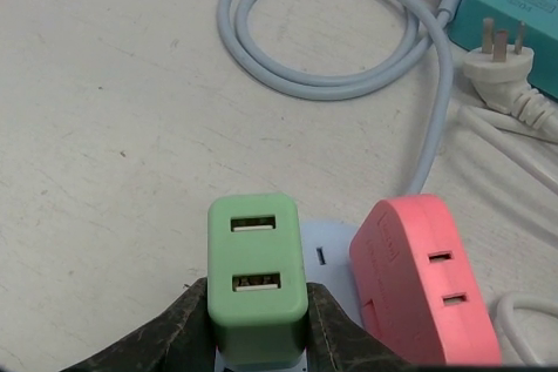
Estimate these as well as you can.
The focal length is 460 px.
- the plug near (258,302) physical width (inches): 1
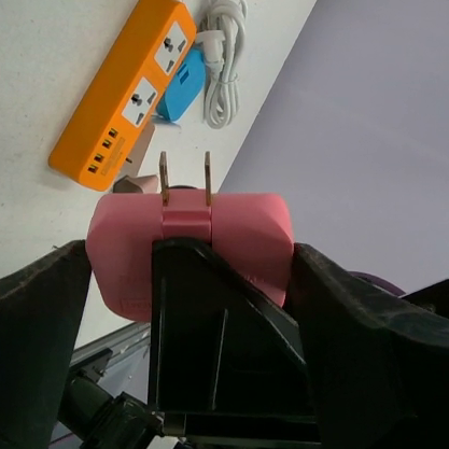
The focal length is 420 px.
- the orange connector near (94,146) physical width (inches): 2
